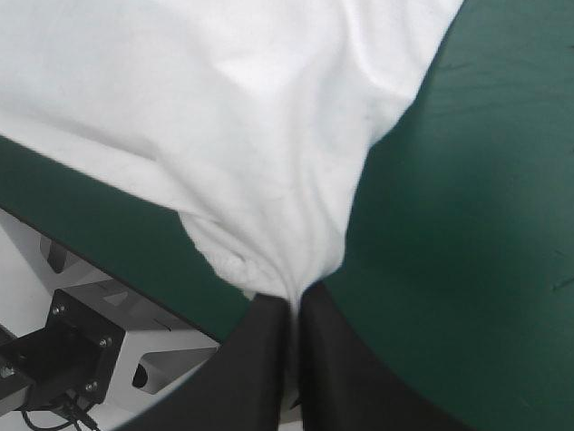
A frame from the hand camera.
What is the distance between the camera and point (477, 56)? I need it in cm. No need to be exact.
17
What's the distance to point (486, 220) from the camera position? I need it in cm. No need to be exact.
17
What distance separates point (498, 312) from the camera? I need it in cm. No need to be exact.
18
